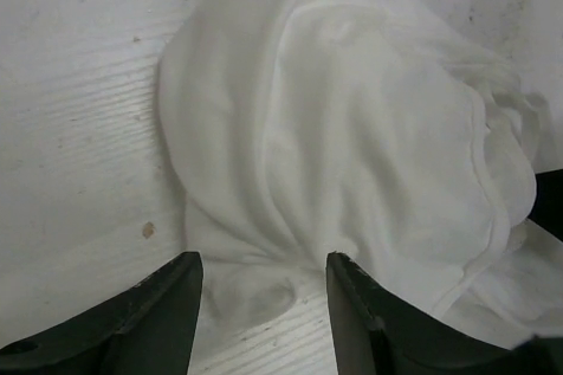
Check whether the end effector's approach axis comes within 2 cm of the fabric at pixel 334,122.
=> No.
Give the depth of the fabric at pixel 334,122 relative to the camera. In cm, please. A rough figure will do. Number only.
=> 15
